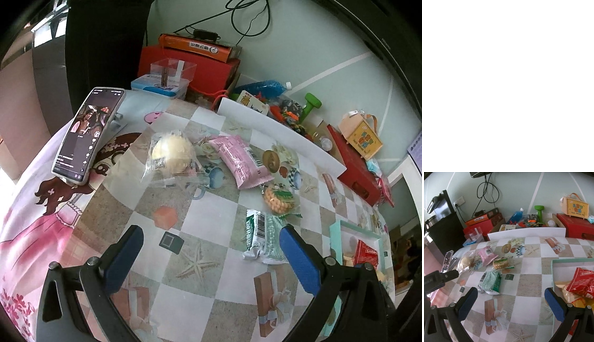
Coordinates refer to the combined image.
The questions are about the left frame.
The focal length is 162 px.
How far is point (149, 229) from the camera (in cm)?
17.4
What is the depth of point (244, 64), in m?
0.501
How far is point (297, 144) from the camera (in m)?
0.358
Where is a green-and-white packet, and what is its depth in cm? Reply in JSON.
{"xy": [261, 238], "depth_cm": 17.7}
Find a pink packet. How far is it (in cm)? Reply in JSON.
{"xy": [240, 160], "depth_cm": 23.2}
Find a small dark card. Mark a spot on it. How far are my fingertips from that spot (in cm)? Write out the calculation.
Where the fingertips would meet: at (209, 223), depth ≈ 13.1 cm
Small dark card: at (171, 242), depth ≈ 17.4 cm
Forward = object depth - fingertip depth = 17.4 - 13.1 = 4.3 cm
Right of the fingertips ≈ -4.4 cm
Down from the fingertips ≈ 3.6 cm
Straight-line distance = √(forward² + right² + down²) = √(4.3² + (-4.4)² + 3.6²) = 7.1 cm
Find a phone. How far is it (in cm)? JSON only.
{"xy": [87, 137], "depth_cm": 17.8}
